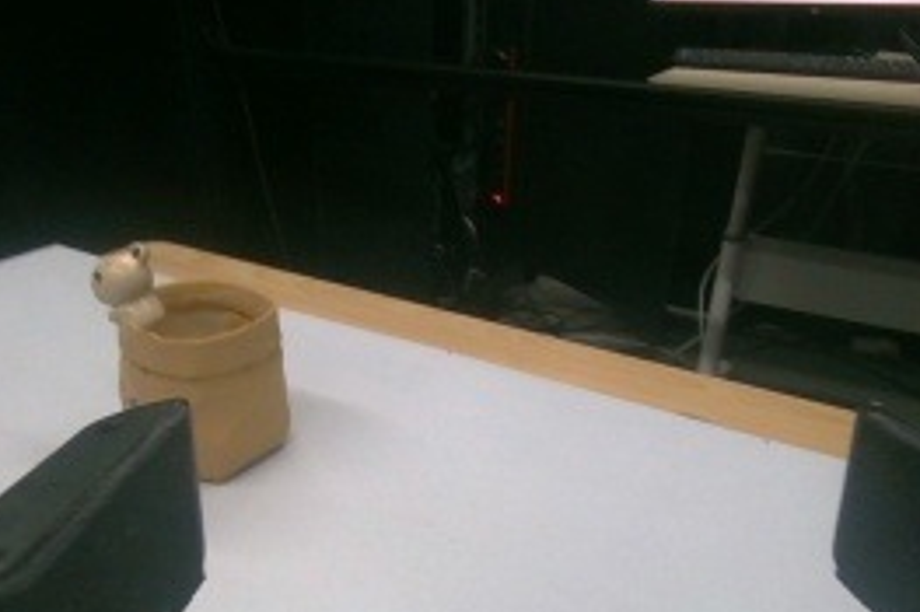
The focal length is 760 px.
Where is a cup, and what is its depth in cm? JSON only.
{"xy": [204, 375], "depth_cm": 34.1}
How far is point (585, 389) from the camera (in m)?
0.459
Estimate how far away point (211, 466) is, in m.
0.362
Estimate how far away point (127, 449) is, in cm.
8.4
